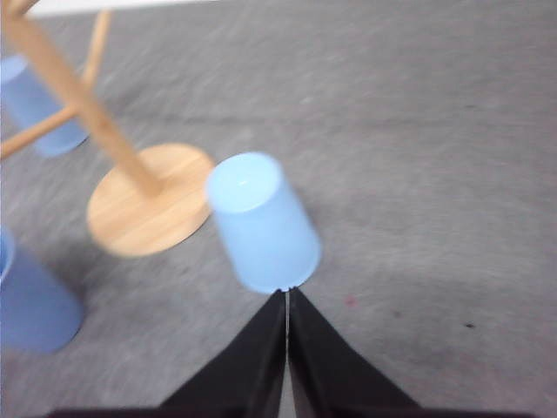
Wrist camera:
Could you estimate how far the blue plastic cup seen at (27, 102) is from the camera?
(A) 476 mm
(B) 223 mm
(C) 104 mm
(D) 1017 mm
(A) 476 mm
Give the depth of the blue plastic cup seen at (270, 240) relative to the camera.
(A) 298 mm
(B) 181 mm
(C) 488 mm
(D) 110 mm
(A) 298 mm
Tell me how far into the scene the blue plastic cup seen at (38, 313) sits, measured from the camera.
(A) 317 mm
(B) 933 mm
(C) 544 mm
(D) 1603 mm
(A) 317 mm
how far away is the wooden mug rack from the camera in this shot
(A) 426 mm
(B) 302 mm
(A) 426 mm
